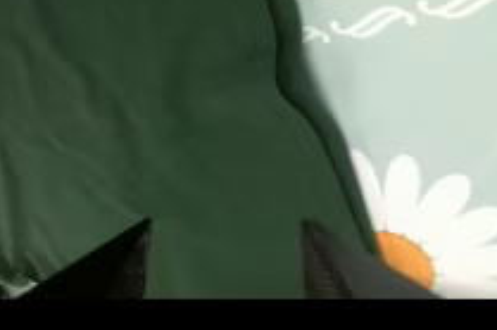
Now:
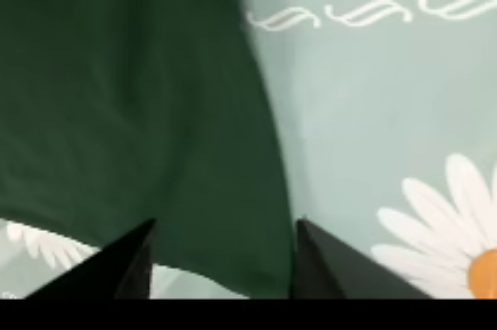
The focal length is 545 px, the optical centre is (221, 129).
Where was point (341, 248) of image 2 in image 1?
on the gripper
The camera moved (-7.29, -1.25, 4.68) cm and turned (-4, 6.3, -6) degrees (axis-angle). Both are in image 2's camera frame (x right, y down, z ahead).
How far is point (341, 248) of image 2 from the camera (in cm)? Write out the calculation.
Match in image 1: it moves with the camera, so can't triangulate
Depth ≈ 16.7 cm
